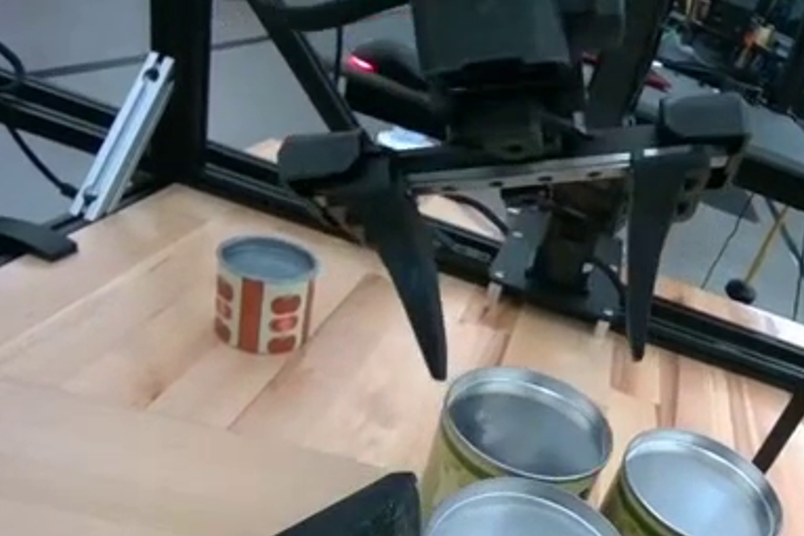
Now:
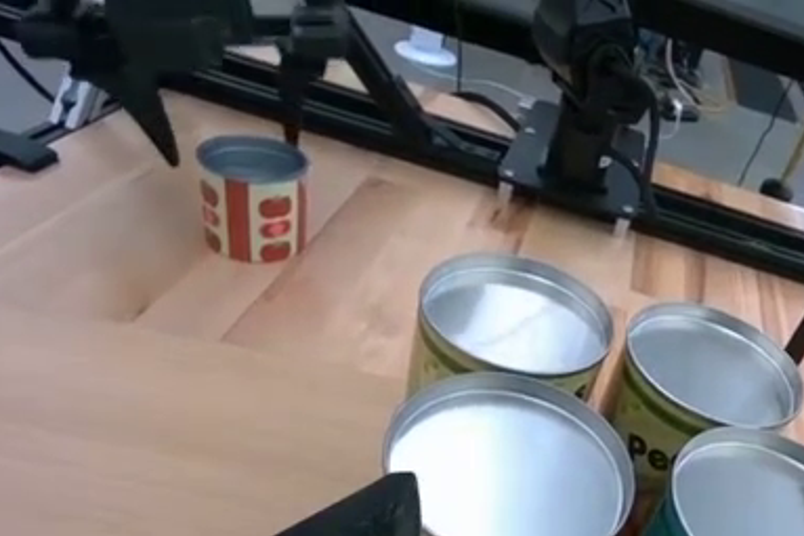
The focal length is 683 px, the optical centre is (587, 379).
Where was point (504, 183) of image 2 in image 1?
[494, 284]
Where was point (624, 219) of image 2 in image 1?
[604, 321]
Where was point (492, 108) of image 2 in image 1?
[481, 210]
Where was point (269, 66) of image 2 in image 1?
[270, 164]
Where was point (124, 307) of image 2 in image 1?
[137, 393]
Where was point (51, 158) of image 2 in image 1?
[70, 248]
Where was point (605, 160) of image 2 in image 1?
[588, 266]
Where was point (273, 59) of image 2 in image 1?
[273, 158]
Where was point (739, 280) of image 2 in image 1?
[710, 380]
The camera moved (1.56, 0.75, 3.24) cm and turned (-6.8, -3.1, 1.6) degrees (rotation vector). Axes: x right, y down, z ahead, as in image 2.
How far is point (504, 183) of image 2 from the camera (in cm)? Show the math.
Match in image 1: (494, 284)
Lens distortion: small
Corrected for the turn = (494, 284) rotated by (6.8, 3.1, -1.6) degrees = (526, 203)
Parallax in x = 526 - 504 = 22 px
Pixels from centre = 526 - 587 = -61 px
Depth = (focal length · move right - pixels from centre · move ahead) / parallax = (683 · 1.56 - (-61) · 3.24) / 22 = (1065.48 - (-197.64)) / 22 = 1263.12 / 22 = 57.4 cm
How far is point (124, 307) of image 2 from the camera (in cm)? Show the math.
Match in image 1: (137, 393)
Lens distortion: small
Corrected for the turn = (137, 393) rotated by (6.8, 3.1, -1.6) degrees = (186, 324)
Parallax in x = 186 - 124 = 62 px
Pixels from centre = 186 - 587 = -401 px
Depth = (focal length · move right - pixels from centre · move ahead) / parallax = (683 · 1.56 - (-401) · 3.24) / 62 = (1065.48 - (-1299.24)) / 62 = 2364.72 / 62 = 38.1 cm
